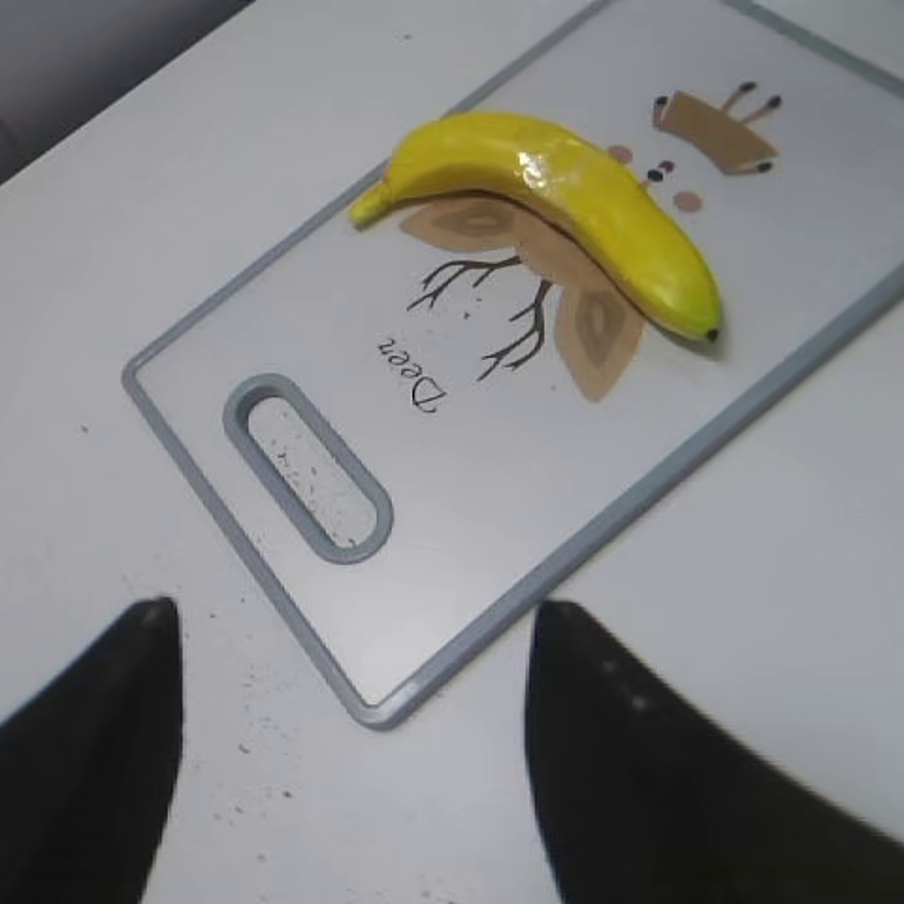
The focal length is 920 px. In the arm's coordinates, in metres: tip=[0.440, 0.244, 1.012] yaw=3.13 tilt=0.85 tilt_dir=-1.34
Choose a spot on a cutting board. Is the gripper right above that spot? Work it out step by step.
Cutting board: at (709, 400)
Spot straight below the gripper: (530, 812)
Offset right in the image ≈ 0.083 m
Offset up in the image ≈ 0.150 m
Image right, in the arm's axes = (cos(yaw), sin(yaw)) = (cos(3.13), sin(3.13)) = (-1.000, 0.012)
Image up, in the arm's axes = (-sin(yaw), cos(yaw)) = (-0.012, -1.000)
Move = offset right * image right + offset up * image up = 0.083 * (-1.000, 0.012) + 0.150 * (-0.012, -1.000) = (-0.085, -0.149) m
Goal = tip + move = (0.440, 0.244) + (-0.085, -0.149) = (0.355, 0.095) m
Length of the move = sqrt((-0.085)^2 + (-0.149)^2) = 0.172 m
Lined up (within 0.02 m)? 0.172 >= 0.02, so no
